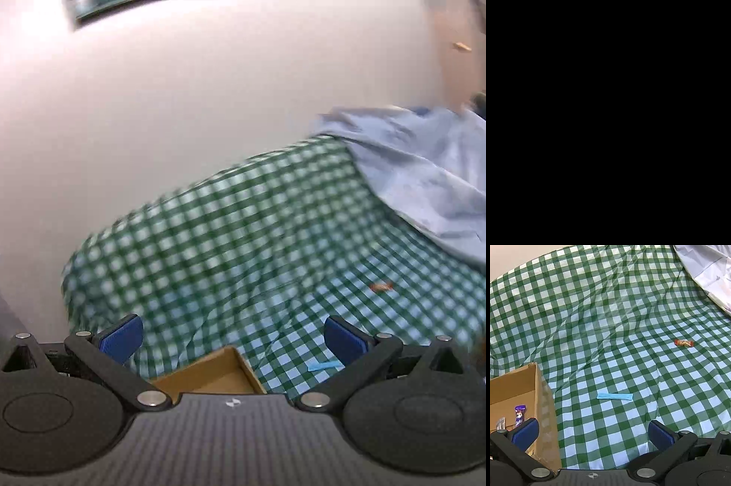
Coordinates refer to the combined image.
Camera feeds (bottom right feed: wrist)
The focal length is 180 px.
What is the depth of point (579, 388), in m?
0.59
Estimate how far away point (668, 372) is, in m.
0.53
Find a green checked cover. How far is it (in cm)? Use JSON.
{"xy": [595, 302], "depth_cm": 69.0}
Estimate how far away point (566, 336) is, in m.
0.70
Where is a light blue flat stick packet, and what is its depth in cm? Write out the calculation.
Location: (614, 396)
Edges: (597, 396), (633, 397)
Size in the image = sqrt((633 - 597)^2 + (397 - 396)^2) = 36 px
True size ≈ 10.8 cm
Depth = focal length * true size / size in the image = 180 * 10.8 / 36 = 54.0 cm
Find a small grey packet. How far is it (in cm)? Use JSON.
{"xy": [500, 422], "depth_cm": 50.7}
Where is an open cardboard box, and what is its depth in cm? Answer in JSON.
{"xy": [500, 395], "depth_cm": 58.5}
